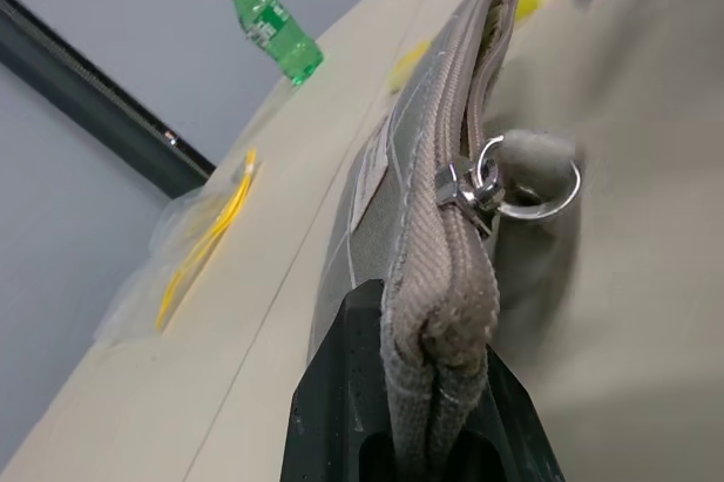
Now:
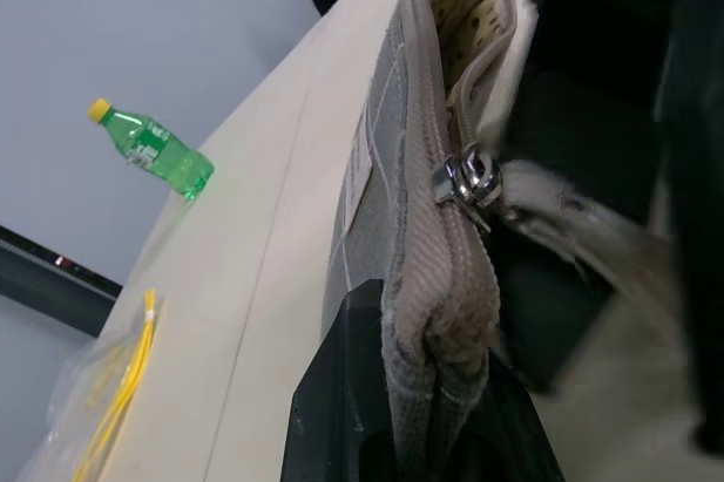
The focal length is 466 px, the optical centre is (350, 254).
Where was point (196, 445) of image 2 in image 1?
[283, 248]
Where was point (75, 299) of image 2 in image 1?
[177, 167]
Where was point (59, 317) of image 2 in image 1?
[161, 181]
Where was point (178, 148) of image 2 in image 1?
[295, 31]
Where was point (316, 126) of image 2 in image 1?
[435, 10]
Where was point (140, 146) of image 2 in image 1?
[260, 21]
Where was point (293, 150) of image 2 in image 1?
[408, 33]
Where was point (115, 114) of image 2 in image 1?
out of view
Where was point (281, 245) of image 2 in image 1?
[384, 105]
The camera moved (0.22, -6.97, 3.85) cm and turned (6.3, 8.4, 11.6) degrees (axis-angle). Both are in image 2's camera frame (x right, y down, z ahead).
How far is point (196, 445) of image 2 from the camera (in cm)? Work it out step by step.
Same point in image 1: (283, 248)
Lens distortion: small
Corrected for the turn = (283, 248) rotated by (-6.3, -8.4, -11.6) degrees = (216, 321)
Disparity in y = 321 − 445 = -124 px
Pixels from centre = 321 − 254 = 67 px
Depth = (focal length × move down − pixels from centre × move ahead) / disparity = (466 × (-6.97) − 67 × 3.85) / (-124) = (-3248.02 − 257.95) / (-124) = -3505.97 / (-124) = 28.3 cm
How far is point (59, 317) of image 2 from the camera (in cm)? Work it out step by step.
Same point in image 1: (161, 181)
Lens distortion: small
Corrected for the turn = (161, 181) rotated by (-6.3, -8.4, -11.6) degrees = (71, 278)
Disparity in y = 278 − 317 = -39 px
Pixels from centre = 278 − 254 = 24 px
Depth = (focal length × move down − pixels from centre × move ahead) / disparity = (466 × (-6.97) − 24 × 3.85) / (-39) = (-3248.02 − 92.4) / (-39) = -3340.42 / (-39) = 85.7 cm
